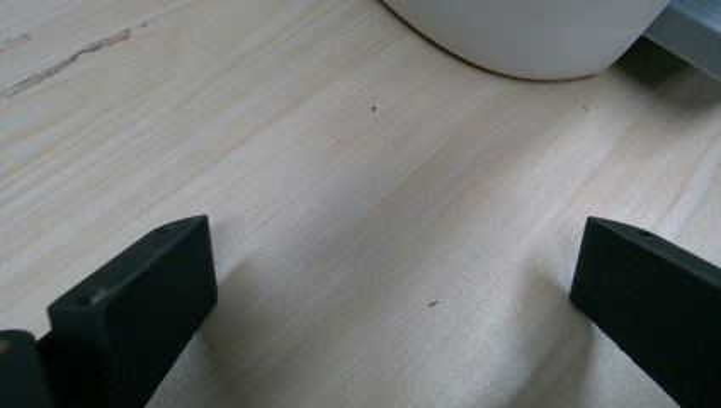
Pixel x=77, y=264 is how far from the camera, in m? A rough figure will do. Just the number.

0.10

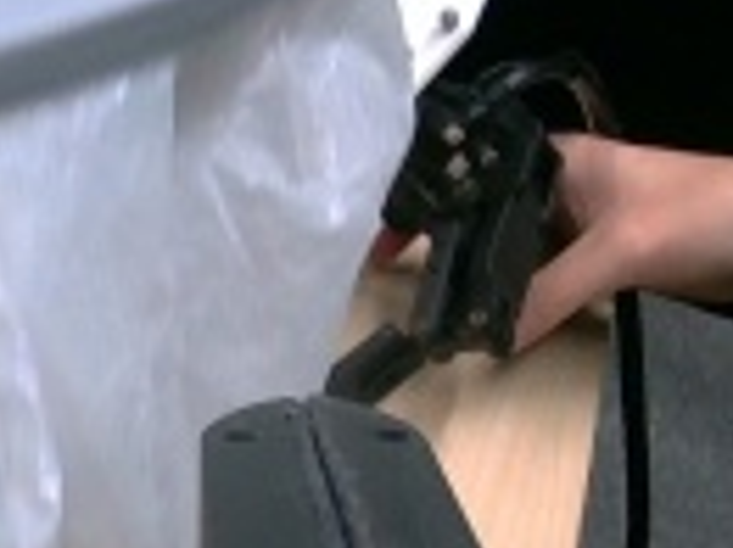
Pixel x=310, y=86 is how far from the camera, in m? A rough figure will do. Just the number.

0.15

